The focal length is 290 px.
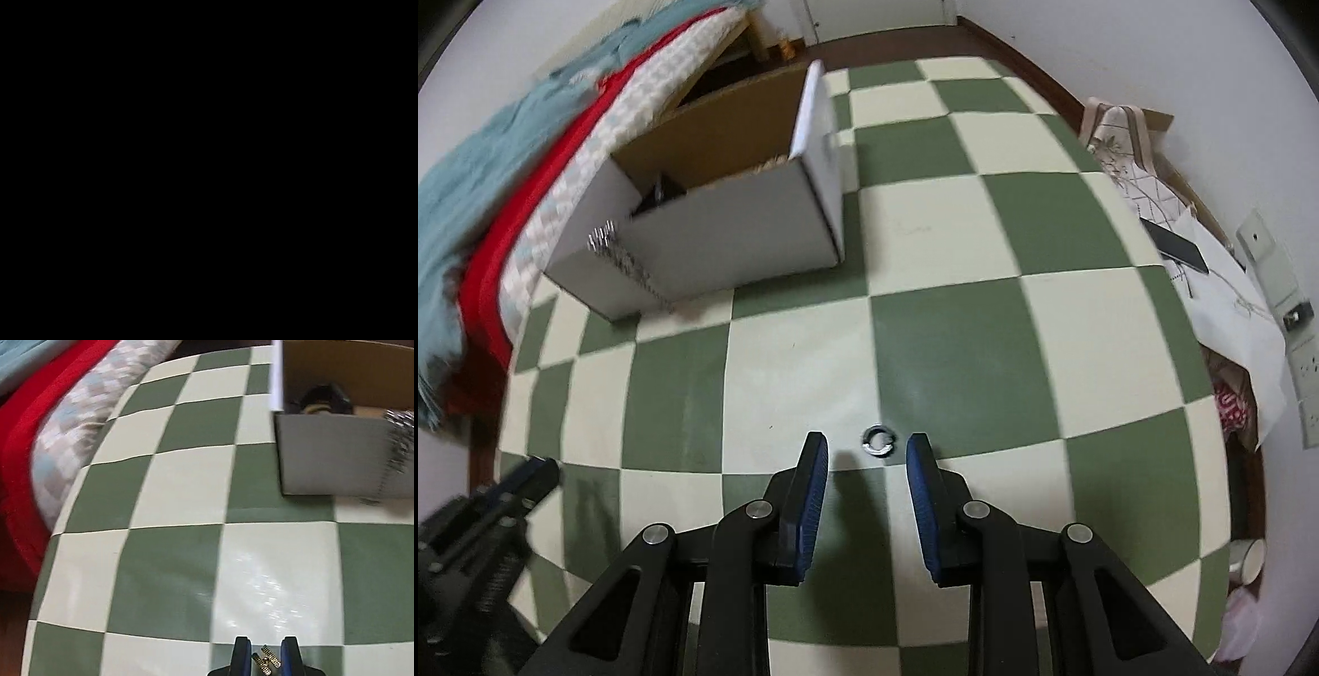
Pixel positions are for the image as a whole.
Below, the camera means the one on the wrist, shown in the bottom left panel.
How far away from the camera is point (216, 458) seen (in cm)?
23.8

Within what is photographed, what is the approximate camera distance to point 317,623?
5.54 inches

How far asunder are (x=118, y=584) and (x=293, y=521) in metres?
0.129

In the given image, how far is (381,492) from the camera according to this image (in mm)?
172

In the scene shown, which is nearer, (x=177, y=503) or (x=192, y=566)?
(x=192, y=566)

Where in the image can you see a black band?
[325,396]

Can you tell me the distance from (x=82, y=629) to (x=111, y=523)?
87 mm

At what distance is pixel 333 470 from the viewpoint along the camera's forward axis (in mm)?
168

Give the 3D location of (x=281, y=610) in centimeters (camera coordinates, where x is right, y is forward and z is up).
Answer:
(4.2, 15.1, -5.8)

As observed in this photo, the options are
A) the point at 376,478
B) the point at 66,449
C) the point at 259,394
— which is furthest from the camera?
the point at 66,449

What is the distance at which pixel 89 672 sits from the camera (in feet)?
0.523

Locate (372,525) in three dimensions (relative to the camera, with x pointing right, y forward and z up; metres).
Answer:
(0.107, 0.166, -0.008)

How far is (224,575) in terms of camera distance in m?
0.174

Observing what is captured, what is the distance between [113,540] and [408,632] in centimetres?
21.5

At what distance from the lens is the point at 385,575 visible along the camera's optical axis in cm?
14.5

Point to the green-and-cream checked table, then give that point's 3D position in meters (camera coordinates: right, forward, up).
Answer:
(168, 487), at (-0.031, 0.233, 0.017)

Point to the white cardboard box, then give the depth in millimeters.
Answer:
(402, 473), 150 millimeters

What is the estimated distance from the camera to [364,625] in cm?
13.1

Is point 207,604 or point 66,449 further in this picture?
point 66,449

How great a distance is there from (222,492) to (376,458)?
0.361ft

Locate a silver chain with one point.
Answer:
(400, 440)
